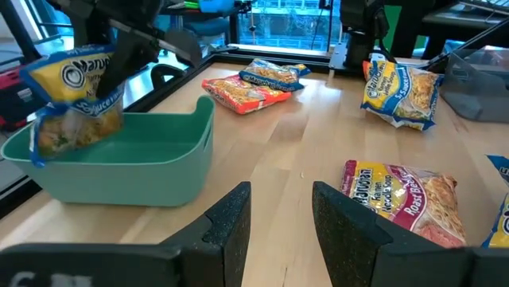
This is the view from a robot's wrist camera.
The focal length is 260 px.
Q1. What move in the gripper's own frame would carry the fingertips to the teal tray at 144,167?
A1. You'd move 11.7 cm left, 4.7 cm down and 12.5 cm forward.

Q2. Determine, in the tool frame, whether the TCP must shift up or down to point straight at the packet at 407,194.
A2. In the gripper's frame, the vertical direction toward the packet at 407,194 is down.

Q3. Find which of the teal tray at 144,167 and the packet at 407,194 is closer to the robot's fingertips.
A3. The teal tray — that one's closer.

